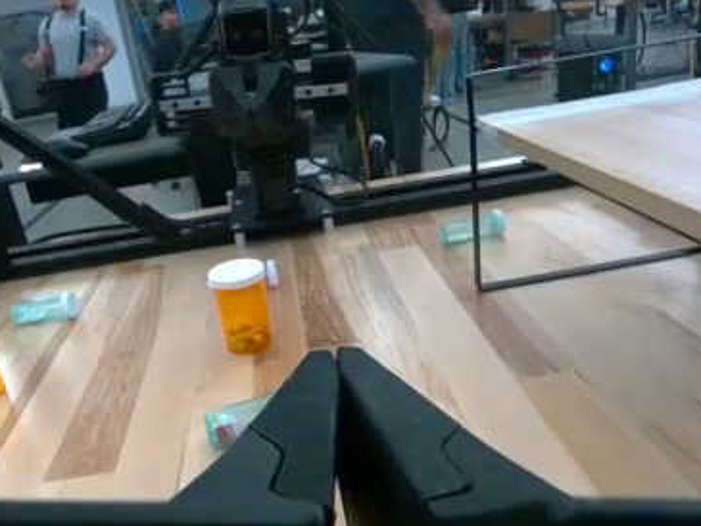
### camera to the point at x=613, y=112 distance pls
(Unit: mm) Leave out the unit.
458

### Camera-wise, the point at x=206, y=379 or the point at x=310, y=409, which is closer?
point at x=310, y=409

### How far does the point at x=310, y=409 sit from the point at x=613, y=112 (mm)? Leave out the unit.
441

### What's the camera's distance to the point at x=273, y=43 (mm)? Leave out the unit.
555

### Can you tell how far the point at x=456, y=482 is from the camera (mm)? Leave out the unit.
62

